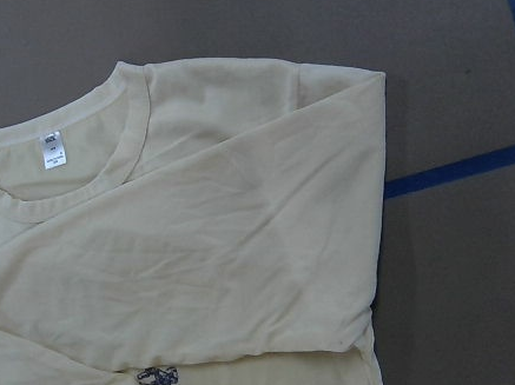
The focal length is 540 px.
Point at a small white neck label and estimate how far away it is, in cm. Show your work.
Location: (54, 153)
Edges: (49, 134), (56, 166)
Size in the image = √((56 - 49)² + (166 - 134)²) = 33 px
Real size ≈ 2.6 cm
Distance from the camera = focal length × real size / size in the image = 540 × 2.6 / 33 = 42.5 cm
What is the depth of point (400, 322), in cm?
33.0
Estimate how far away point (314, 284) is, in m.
0.34
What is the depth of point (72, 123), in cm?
41.1
